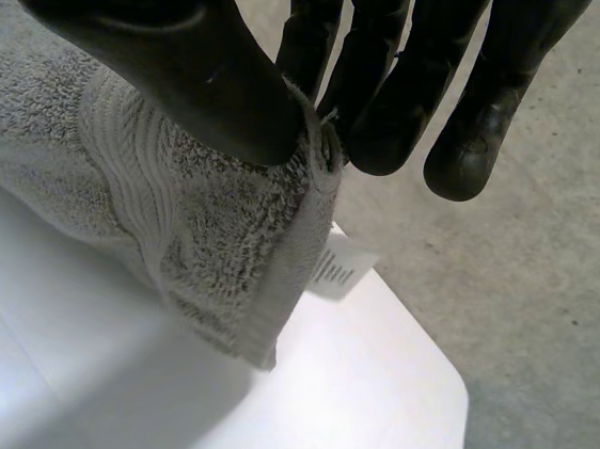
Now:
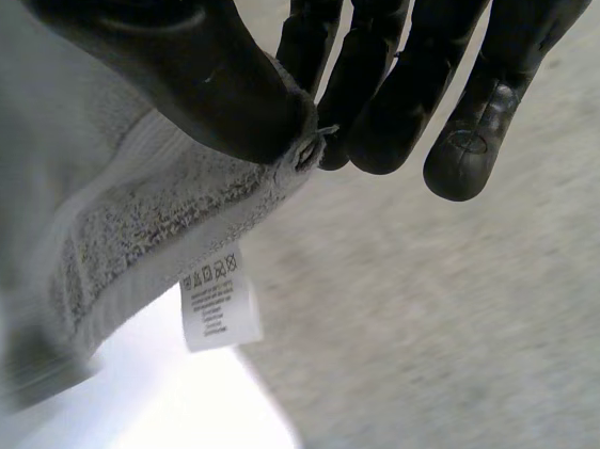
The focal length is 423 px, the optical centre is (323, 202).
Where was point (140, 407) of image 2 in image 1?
[344, 338]
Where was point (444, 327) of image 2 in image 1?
[598, 272]
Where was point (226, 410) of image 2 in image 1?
[402, 347]
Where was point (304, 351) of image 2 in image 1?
[462, 300]
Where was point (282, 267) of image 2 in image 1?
[435, 228]
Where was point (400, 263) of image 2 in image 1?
[548, 215]
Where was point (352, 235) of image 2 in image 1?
[499, 193]
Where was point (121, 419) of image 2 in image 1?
[334, 344]
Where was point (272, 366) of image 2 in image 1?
[433, 315]
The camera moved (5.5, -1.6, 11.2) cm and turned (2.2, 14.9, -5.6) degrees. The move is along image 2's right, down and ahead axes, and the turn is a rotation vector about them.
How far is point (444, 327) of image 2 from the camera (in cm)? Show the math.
In image 1: (598, 272)
Lens distortion: small
With the camera's turn undone = (598, 272) rotated by (-2.2, -14.9, 5.6) degrees = (455, 298)
Disparity in y = 298 - 327 = -29 px
Pixels from centre = 298 - 202 = 96 px
Depth = (focal length × move down - pixels from centre × move ahead) / disparity = (423 × (-1.6) - 96 × 11.2) / (-29) = (-676.8 - 1075.2) / (-29) = -1752 / (-29) = 60.4 cm
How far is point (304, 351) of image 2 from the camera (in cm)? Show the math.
In image 1: (462, 300)
Lens distortion: small
With the camera's turn undone = (462, 300) rotated by (-2.2, -14.9, 5.6) degrees = (338, 320)
Disparity in x = 338 - 304 = 34 px
Pixels from centre = 338 - 323 = 15 px
Depth = (focal length × move right - pixels from centre × move ahead) / disparity = (423 × 5.5 - 15 × 11.2) / 34 = (2326.5 - 168) / 34 = 2158.5 / 34 = 63.5 cm
